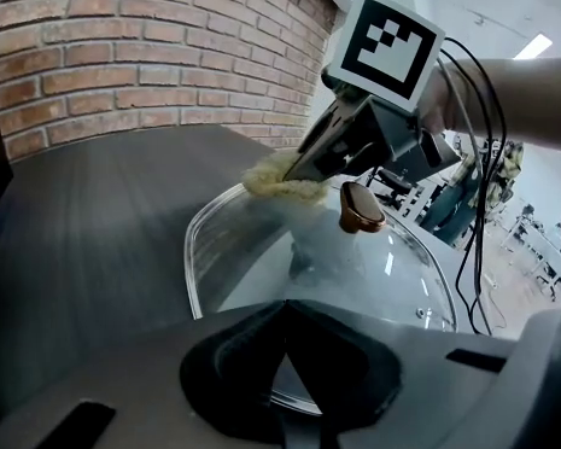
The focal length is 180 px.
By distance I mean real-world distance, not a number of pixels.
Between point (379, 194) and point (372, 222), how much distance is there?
7.994 feet

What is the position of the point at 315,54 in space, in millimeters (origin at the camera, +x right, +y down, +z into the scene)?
(171, -834, 675)

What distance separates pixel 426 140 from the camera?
140 mm

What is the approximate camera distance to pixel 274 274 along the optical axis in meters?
0.159

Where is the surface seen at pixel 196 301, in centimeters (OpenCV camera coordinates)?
(-6.1, 5.7, 12.3)

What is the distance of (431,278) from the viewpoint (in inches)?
7.35

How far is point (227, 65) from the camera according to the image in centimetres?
46.0

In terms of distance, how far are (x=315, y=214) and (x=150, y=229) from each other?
19.8 cm

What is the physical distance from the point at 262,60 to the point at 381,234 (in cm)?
72.4

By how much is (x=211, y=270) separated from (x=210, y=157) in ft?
0.858

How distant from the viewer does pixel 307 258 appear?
0.588ft

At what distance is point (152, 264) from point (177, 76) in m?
0.542

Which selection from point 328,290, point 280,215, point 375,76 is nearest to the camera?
point 375,76

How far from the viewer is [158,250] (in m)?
0.151

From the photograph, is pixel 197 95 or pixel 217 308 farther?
pixel 197 95

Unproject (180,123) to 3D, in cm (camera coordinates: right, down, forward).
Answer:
(-31.4, -30.8, 47.5)

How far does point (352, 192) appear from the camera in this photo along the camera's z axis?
0.162 meters

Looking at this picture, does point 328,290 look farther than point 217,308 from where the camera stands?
Yes

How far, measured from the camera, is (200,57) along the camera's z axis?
38.6 cm

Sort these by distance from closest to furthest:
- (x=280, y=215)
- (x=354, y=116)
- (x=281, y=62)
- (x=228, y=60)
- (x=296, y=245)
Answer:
1. (x=354, y=116)
2. (x=296, y=245)
3. (x=280, y=215)
4. (x=228, y=60)
5. (x=281, y=62)

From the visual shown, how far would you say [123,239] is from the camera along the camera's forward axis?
0.147m

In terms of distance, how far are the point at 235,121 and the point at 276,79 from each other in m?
0.265
